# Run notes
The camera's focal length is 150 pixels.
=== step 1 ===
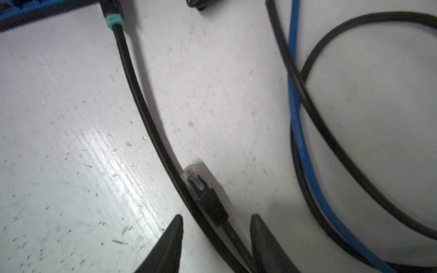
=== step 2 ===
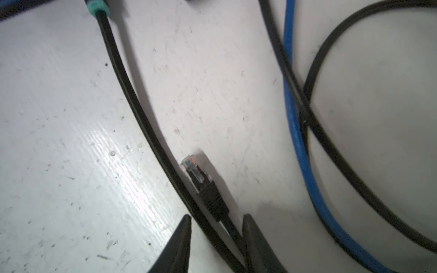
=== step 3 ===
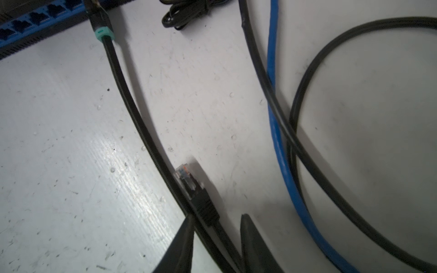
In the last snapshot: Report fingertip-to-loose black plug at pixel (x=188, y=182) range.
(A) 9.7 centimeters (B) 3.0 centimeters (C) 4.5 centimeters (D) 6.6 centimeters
(B) 3.0 centimeters
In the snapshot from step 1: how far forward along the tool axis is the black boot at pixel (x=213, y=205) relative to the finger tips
1.2 centimeters
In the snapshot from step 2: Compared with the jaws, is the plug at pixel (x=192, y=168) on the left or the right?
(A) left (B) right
(A) left
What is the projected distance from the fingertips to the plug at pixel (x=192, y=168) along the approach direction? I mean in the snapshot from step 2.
1.8 centimeters
